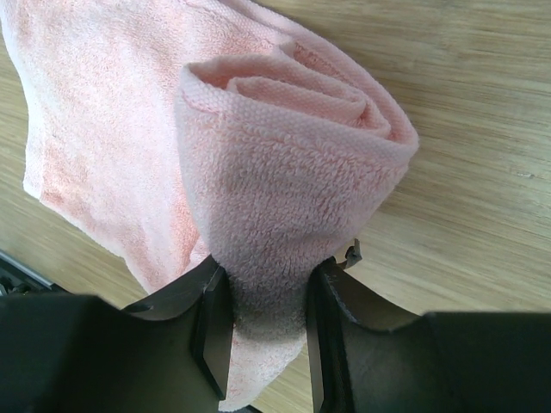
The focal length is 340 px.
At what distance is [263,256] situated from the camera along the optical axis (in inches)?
4.29

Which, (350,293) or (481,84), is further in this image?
(481,84)

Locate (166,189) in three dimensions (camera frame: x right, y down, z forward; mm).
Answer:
(-68, -10, 208)

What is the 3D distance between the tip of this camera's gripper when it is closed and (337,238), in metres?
0.045

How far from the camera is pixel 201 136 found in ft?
0.314

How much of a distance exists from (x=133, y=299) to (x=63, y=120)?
0.574 ft

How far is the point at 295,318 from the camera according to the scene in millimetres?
126

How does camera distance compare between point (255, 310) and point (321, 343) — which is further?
point (255, 310)

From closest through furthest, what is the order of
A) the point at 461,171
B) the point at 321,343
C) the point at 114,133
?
the point at 321,343, the point at 461,171, the point at 114,133

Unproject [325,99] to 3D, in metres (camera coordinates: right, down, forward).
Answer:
(0.017, -0.037, 0.117)

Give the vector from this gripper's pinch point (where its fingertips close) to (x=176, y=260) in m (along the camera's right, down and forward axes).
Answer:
(-0.065, 0.019, 0.080)

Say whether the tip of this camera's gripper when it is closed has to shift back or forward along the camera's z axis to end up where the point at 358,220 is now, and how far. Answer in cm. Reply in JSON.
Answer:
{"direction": "back", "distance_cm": 3.9}

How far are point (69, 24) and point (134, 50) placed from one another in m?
0.053

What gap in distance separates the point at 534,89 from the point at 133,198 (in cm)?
22.2

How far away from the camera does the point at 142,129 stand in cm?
19.6

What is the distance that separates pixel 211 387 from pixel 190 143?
0.064 meters

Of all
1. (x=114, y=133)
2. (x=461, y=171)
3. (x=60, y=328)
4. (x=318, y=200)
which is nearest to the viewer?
(x=60, y=328)

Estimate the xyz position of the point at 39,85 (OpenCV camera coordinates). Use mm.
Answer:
(-162, -82, 227)

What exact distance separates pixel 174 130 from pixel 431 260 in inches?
5.79

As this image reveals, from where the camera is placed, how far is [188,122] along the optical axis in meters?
0.097

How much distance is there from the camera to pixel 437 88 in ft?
0.418

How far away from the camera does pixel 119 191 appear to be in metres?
0.234

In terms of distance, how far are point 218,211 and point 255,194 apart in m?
0.013

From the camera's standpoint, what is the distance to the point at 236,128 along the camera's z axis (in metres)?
0.091

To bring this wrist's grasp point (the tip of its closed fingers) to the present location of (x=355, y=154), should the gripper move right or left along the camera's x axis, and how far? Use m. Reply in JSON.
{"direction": "right", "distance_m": 0.026}

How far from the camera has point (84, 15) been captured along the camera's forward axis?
183mm

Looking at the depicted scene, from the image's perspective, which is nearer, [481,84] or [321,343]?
[321,343]
